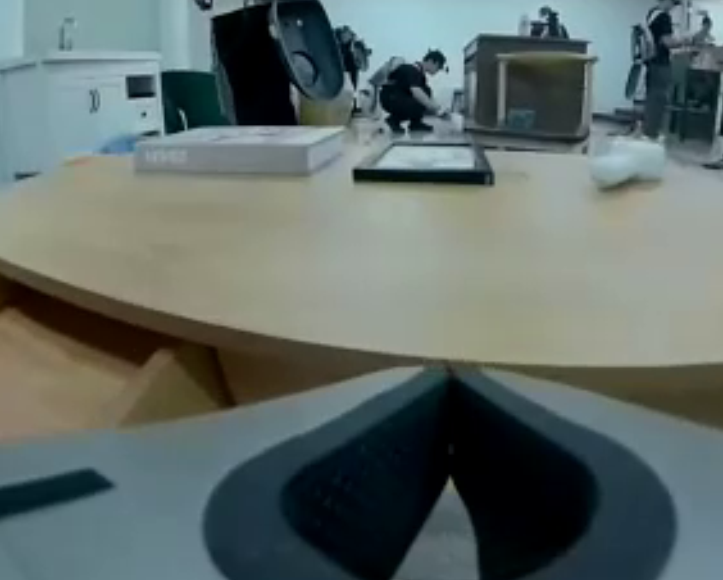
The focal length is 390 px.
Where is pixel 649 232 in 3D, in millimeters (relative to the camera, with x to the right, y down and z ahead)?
(229, -35, 256)

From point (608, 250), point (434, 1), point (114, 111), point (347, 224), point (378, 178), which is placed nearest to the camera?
point (608, 250)

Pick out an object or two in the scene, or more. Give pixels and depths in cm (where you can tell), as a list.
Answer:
- drawer (1, 365)
- table (516, 263): 24.0 cm

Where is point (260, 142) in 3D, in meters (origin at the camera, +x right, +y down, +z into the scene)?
(-0.132, -0.176, 0.466)

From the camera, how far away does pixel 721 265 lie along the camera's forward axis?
0.20 m

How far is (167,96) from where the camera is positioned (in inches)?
103.78

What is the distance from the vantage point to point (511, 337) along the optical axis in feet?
0.58

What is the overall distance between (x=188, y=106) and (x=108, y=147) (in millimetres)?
1107

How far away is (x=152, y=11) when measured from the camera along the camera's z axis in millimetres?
2943

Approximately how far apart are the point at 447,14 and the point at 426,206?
515.8 centimetres

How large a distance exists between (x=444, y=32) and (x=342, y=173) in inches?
196.88

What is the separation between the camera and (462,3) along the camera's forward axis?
3.96 meters

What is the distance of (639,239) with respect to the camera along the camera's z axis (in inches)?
9.81

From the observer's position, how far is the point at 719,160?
2.20 meters

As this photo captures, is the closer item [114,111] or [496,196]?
[496,196]

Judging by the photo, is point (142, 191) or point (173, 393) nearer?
point (173, 393)

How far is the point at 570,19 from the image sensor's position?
365.4 centimetres

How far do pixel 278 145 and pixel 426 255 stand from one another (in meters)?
0.29
